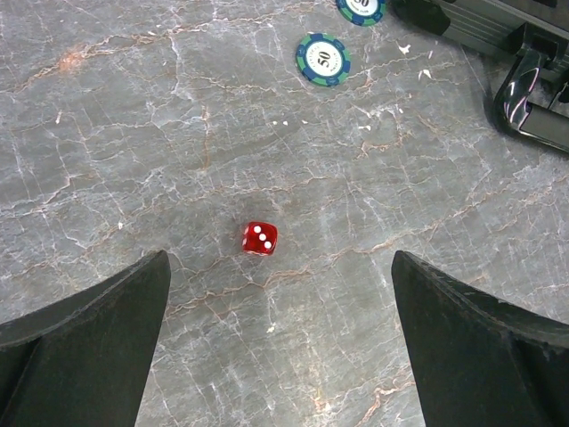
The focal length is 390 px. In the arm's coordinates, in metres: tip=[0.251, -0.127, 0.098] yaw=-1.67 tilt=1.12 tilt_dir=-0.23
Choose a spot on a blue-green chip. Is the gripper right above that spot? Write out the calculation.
Blue-green chip: at (322, 57)
Going straight down, the gripper lands at: (245, 277)
Error right in the picture ≈ 0.051 m
Error up in the picture ≈ 0.152 m
Picture right, in the arm's axes = (cos(yaw), sin(yaw)) = (cos(-1.67), sin(-1.67)) = (-0.099, -0.995)
Picture up, in the arm's axes = (-sin(yaw), cos(yaw)) = (0.995, -0.099)
Move = error right × picture right + error up × picture up = 0.051 × (-0.099, -0.995) + 0.152 × (0.995, -0.099) = (0.146, -0.066) m
New position = tip + move = (0.251, -0.127) + (0.146, -0.066) = (0.397, -0.193) m
Length of the move = √(0.146² + (-0.066)²) = 0.160 m
Lined up (within 0.02 m)? 0.160 ≥ 0.02, so no
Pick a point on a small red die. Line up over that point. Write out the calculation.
Small red die: at (259, 233)
Going straight down, the gripper lands at: (245, 277)
Error right in the picture ≈ 0.006 m
Error up in the picture ≈ 0.024 m
Picture right, in the arm's axes = (cos(yaw), sin(yaw)) = (cos(-1.67), sin(-1.67)) = (-0.099, -0.995)
Picture up, in the arm's axes = (-sin(yaw), cos(yaw)) = (0.995, -0.099)
Move = error right × picture right + error up × picture up = 0.006 × (-0.099, -0.995) + 0.024 × (0.995, -0.099) = (0.023, -0.008) m
New position = tip + move = (0.251, -0.127) + (0.023, -0.008) = (0.274, -0.135) m
Length of the move = √(0.023² + (-0.008)²) = 0.024 m
Lined up already (within 0.02 m)? 0.024 ≥ 0.02, so no
